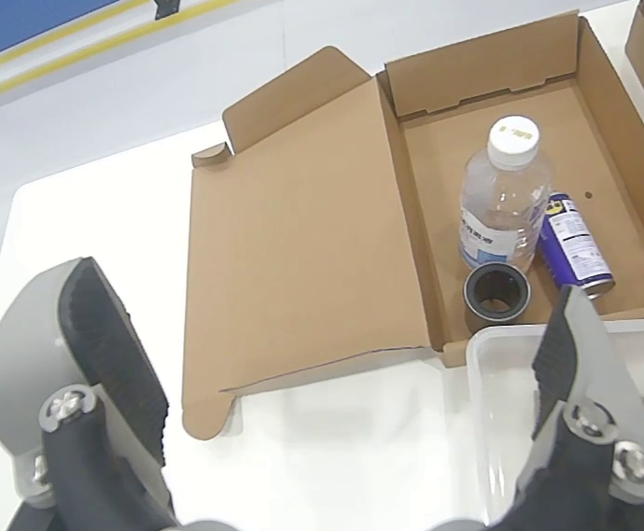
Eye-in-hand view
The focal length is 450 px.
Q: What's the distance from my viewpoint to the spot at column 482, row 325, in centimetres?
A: roughly 35.7 centimetres
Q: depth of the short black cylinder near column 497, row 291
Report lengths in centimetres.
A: roughly 36.0 centimetres
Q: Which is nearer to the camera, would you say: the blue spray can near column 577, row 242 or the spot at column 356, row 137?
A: the blue spray can near column 577, row 242
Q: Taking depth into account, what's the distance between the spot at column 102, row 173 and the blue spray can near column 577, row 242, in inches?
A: roughly 24.5 inches
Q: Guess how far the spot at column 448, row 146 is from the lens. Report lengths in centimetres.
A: roughly 49.5 centimetres
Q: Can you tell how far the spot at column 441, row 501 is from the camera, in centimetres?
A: roughly 36.3 centimetres
